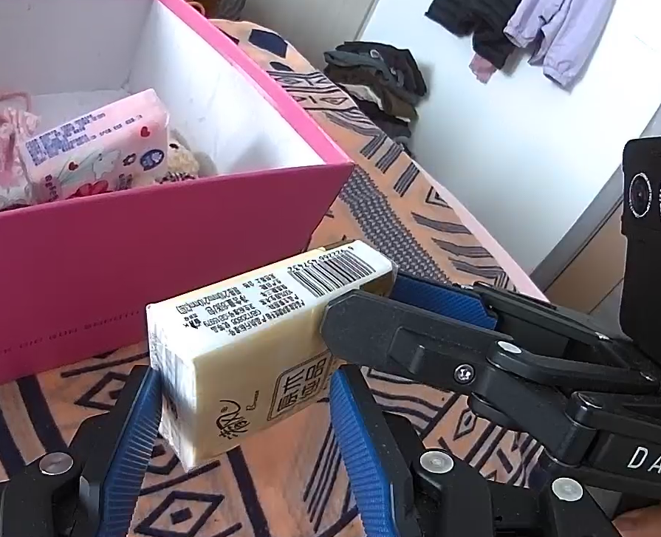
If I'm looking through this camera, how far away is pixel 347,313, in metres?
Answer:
The depth is 0.118 m.
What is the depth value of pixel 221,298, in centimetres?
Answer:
Approximately 11.1 cm.
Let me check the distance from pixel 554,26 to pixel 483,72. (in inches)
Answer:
13.4 in
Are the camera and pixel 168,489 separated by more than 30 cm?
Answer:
nope
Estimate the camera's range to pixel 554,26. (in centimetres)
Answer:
Approximately 109.1 cm.
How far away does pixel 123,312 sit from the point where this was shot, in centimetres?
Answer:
Roughly 18.2 cm.
